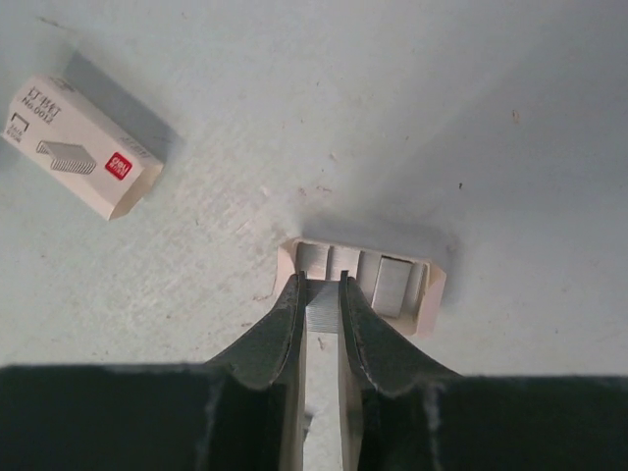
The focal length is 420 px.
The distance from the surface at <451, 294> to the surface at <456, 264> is 14 millimeters.
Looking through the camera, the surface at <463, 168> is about 152 millimeters away.
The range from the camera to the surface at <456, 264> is 168 millimeters.
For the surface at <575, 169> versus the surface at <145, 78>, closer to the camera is the surface at <575, 169>.
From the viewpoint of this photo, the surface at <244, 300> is 201 millimeters away.
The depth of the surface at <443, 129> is 148 millimeters.
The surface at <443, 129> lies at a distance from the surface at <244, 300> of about 117 millimeters.
